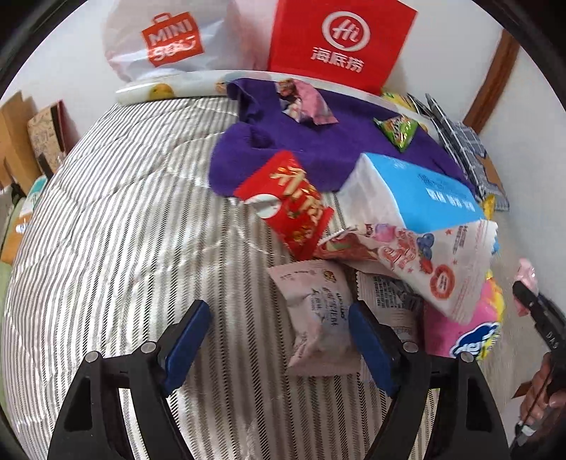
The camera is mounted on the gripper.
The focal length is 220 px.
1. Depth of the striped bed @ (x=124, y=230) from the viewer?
About 13.4 centimetres
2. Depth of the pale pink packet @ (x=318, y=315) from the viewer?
About 10.2 centimetres
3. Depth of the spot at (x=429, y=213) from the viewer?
About 11.5 centimetres
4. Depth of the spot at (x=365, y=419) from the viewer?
About 9.6 centimetres
